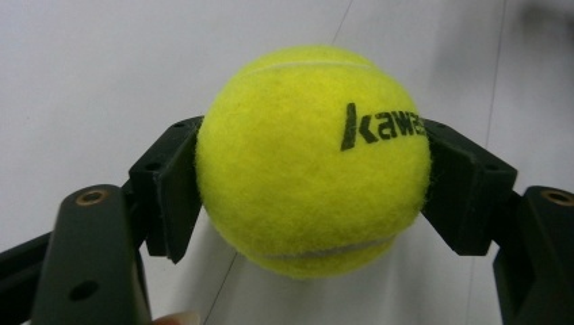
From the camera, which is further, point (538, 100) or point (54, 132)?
point (538, 100)

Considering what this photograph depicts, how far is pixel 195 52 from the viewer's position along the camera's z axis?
15.2 cm

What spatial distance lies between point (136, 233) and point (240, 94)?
0.044 metres

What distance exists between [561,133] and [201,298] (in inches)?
7.64

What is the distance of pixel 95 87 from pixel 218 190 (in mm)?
104

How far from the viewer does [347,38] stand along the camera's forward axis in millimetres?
167

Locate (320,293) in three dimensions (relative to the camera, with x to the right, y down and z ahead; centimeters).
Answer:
(1.3, 5.0, 11.2)

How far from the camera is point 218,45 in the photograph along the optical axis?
15.5cm

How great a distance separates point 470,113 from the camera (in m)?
0.155

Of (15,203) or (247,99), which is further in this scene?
(15,203)

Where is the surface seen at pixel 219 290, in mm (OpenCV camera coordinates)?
(-25, 48, 109)

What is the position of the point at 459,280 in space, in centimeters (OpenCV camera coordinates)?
(7.1, 4.8, 11.9)

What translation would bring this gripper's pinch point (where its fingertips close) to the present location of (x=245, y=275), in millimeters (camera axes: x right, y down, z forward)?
(-20, 48, 4)

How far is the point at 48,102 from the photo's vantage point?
0.432ft

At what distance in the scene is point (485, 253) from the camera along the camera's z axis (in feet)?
0.266

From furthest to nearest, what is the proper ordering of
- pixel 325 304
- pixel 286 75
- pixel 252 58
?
pixel 252 58
pixel 325 304
pixel 286 75

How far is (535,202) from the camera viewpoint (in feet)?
0.218

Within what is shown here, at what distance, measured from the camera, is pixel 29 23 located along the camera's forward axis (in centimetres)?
14.8

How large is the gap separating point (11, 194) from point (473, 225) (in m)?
0.162

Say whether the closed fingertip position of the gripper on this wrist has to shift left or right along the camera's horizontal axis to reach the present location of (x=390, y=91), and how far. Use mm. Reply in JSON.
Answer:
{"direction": "right", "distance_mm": 22}

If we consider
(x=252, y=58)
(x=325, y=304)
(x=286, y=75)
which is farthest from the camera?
(x=252, y=58)

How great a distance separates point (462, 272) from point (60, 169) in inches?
6.75

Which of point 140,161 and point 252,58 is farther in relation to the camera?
point 252,58

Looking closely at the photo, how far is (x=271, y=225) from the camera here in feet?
0.233

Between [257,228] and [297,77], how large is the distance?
0.124 feet

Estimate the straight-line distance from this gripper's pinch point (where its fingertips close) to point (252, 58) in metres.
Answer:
0.072

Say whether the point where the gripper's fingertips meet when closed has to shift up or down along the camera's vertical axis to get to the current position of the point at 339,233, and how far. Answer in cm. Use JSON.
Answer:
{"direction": "down", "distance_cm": 2.1}
